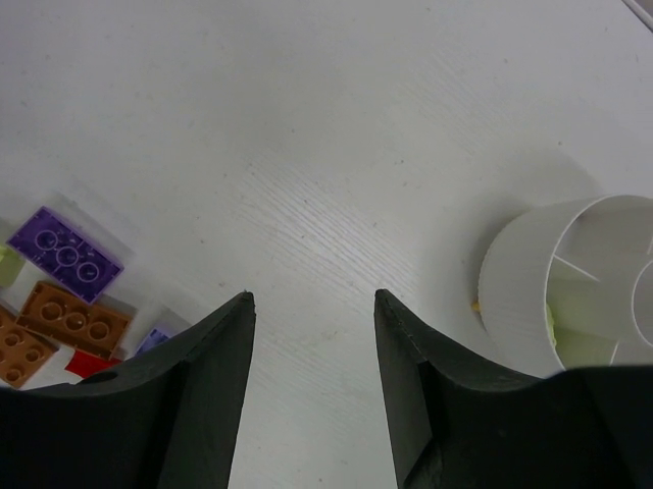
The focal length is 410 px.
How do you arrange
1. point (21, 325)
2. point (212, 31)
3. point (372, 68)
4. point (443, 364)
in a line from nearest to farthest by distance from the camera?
point (443, 364), point (21, 325), point (212, 31), point (372, 68)

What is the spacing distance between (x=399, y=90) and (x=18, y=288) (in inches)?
12.65

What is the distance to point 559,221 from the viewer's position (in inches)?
10.92

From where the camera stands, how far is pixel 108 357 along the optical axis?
269 mm

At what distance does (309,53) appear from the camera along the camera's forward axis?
322mm

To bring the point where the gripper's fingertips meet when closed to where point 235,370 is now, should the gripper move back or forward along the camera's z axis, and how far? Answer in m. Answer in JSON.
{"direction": "back", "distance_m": 0.034}

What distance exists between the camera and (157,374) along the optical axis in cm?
7.5

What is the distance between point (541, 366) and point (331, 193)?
7.86 inches

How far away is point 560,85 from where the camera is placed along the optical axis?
38.3cm

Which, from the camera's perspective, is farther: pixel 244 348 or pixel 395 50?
pixel 395 50

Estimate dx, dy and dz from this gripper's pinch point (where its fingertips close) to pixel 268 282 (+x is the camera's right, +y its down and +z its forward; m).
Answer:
(-0.041, 0.008, 0.160)

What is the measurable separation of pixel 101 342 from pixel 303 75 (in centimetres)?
24.7

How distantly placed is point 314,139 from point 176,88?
110mm

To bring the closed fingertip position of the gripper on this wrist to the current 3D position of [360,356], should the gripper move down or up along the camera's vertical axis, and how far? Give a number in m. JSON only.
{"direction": "down", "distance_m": 0.069}

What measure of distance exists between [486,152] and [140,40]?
29.4 centimetres

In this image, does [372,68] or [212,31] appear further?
[372,68]

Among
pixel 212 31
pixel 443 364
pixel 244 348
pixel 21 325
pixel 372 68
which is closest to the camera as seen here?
pixel 443 364

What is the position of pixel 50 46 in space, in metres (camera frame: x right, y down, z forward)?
(-0.193, -0.140, 0.277)

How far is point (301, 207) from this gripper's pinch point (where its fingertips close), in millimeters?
176

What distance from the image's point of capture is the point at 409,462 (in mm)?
87

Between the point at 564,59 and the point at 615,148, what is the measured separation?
10.2 cm

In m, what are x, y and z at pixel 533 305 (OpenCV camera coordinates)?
(0.136, 0.038, 0.266)

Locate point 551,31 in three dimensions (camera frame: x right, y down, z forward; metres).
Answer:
(0.214, -0.208, 0.382)

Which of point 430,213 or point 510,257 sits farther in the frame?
point 430,213

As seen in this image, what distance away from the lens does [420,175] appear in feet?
1.125

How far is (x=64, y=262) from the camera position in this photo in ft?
0.846

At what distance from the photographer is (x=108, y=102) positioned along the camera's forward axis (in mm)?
285
